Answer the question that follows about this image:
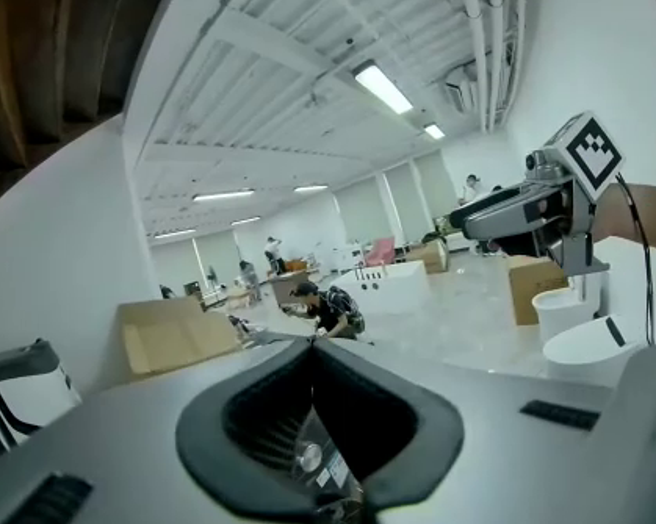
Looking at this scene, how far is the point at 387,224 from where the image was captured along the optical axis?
4.829 meters

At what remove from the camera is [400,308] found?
348.4 centimetres

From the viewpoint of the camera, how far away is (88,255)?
105.3cm

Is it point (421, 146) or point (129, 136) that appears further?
point (421, 146)

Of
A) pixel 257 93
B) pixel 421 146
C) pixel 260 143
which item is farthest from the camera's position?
pixel 421 146

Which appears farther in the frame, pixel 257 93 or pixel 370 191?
pixel 370 191

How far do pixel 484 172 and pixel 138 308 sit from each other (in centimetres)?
540.2

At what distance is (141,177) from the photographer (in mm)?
2360

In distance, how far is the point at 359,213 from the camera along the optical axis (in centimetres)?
499.5

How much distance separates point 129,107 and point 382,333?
3.427 m

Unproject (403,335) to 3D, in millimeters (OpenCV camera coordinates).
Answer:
(921, 910, 2856)

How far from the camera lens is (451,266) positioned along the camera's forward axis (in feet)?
14.859

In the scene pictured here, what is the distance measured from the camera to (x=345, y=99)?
2254 mm

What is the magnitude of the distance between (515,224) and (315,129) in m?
3.208

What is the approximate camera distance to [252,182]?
13.453 ft

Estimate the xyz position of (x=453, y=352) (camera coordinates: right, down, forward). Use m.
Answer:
(1.238, 0.917, 2.206)

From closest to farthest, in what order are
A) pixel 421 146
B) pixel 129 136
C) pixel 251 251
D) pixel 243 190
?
pixel 129 136, pixel 243 190, pixel 421 146, pixel 251 251

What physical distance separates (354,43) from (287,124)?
4.368 feet

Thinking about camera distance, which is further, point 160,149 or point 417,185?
point 417,185

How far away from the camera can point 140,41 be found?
0.693m

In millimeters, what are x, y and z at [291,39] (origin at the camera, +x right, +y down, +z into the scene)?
(-209, -1482, 1155)

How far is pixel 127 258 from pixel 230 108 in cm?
160.4

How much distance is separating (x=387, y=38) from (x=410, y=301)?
3142 millimetres
